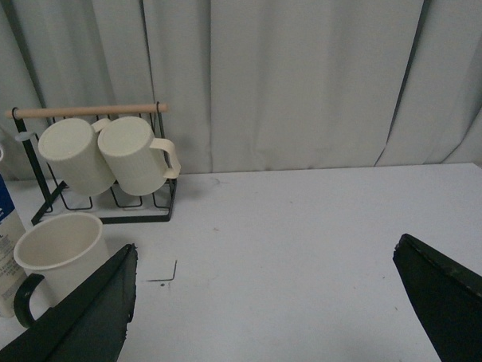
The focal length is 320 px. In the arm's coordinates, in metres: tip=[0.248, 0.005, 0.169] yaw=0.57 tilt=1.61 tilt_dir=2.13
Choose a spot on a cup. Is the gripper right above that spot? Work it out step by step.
Cup: at (130, 148)
Where the gripper would land: below the picture
Offset right in the picture ≈ -0.138 m
Offset up in the picture ≈ 0.308 m
Picture right, in the arm's axes = (cos(yaw), sin(yaw)) = (cos(0.57), sin(0.57)) = (0.842, 0.540)
Picture up, in the arm's axes = (-sin(yaw), cos(yaw)) = (-0.540, 0.842)
Move = offset right · picture right + offset up · picture up = -0.138 · (0.842, 0.540) + 0.308 · (-0.540, 0.842) = (-0.283, 0.185) m
Target = tip + move = (0.248, 0.005) + (-0.283, 0.185) = (-0.035, 0.190) m
Distance to move = √((-0.283)² + 0.185²) = 0.338 m
Lined up (within 0.02 m)? 0.338 ≥ 0.02, so no
